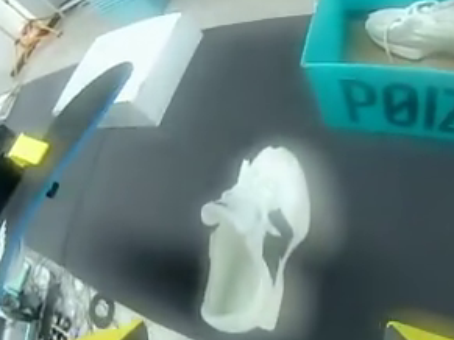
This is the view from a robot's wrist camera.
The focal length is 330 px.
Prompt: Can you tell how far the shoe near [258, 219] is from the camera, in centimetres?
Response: 42.7 cm

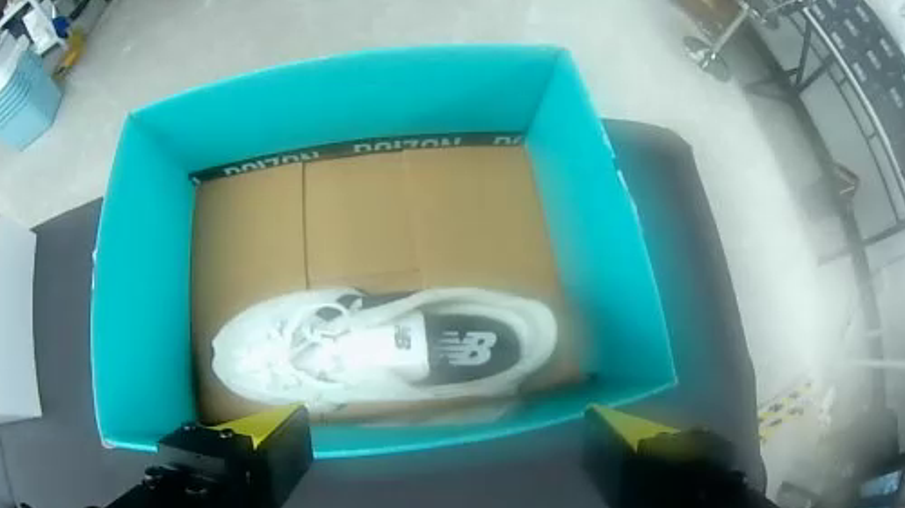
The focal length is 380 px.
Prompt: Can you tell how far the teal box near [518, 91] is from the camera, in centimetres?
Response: 33.6 cm

